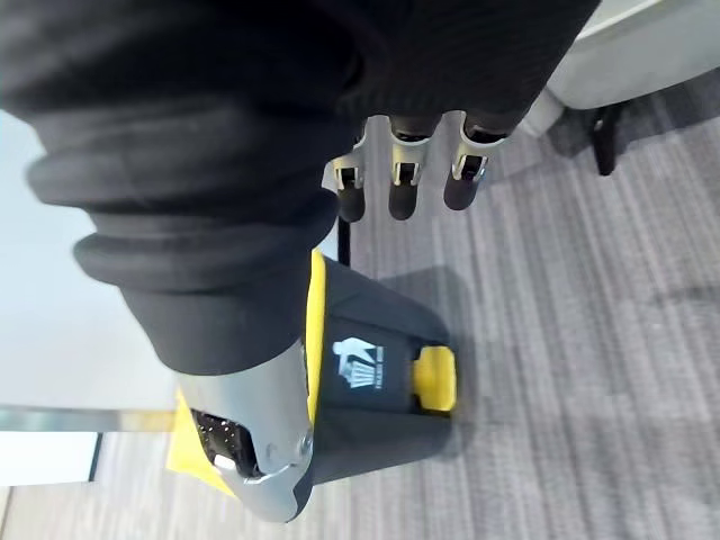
between the point at (683, 406) and the point at (601, 333) which is further from camera
Answer:
point at (601, 333)
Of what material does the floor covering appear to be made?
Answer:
Carpet-like woven fabric
camera distance: the trash can near (371, 384) less than the point at (485, 433)?
Answer:
yep
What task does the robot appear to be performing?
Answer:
Possibly reaching towards a trash can
If I'm looking through this camera, how far away is the point at (709, 241)? Give it in centimeters. Leave out the unit.
Answer:
47.5
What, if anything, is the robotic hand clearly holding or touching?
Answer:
The hand does not clearly appear to be holding anything, and any contact cannot be confirmed from this view.
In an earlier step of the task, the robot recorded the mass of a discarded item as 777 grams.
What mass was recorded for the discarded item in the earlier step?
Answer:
The recorded mass of the discarded item was 777 grams.
